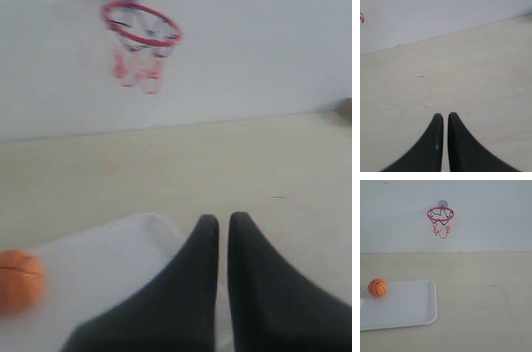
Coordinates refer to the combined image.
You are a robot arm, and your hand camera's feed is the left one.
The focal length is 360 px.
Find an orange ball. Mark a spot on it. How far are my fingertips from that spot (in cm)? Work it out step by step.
Where the fingertips would meet: pixel (229, 256), depth: about 12.0 cm
Orange ball: pixel (14, 281), depth: about 34.2 cm
Forward = object depth - fingertip depth = 34.2 - 12.0 = 22.2 cm
Right of the fingertips: about -19.8 cm
Down from the fingertips: about 8.3 cm
Straight-line distance = sqrt(forward^2 + right^2 + down^2) = sqrt(22.2^2 + (-19.8)^2 + 8.3^2) = 30.9 cm
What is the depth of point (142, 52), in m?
0.58
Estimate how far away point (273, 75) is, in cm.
77.8
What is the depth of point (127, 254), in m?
0.45
